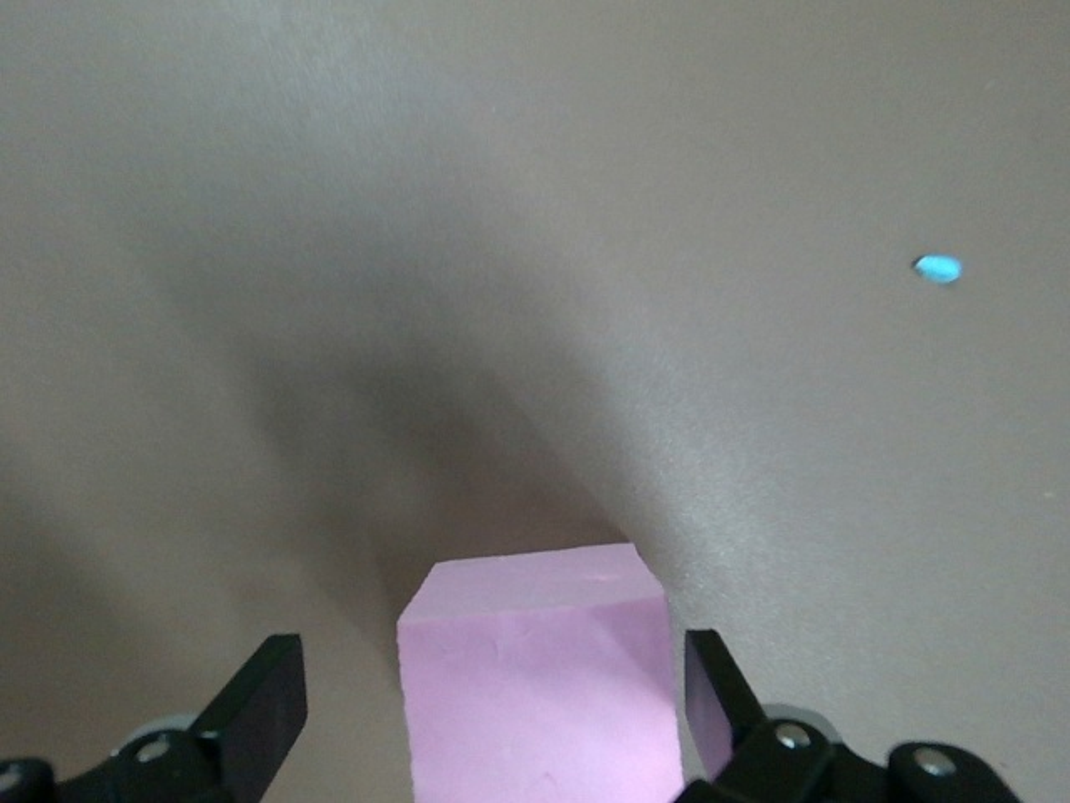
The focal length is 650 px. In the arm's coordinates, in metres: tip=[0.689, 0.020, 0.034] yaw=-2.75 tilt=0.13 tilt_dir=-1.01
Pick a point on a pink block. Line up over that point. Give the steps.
Pink block: pixel (539, 671)
Spot straight below the gripper: (496, 639)
Error right in the image ≈ 0.011 m
Error up in the image ≈ 0.001 m
Image right, in the arm's axes = (cos(yaw), sin(yaw)) = (cos(-2.75), sin(-2.75)) = (-0.924, -0.382)
Image up, in the arm's axes = (-sin(yaw), cos(yaw)) = (0.382, -0.924)
Move = error right × image right + error up × image up = 0.011 × (-0.924, -0.382) + 0.001 × (0.382, -0.924) = (-0.010, -0.005) m
New position = tip + move = (0.689, 0.020) + (-0.010, -0.005) = (0.679, 0.015) m
Length of the move = √((-0.010)² + (-0.005)²) = 0.011 m
Already lined up (within 0.02 m)? 0.011 < 0.02, so yes
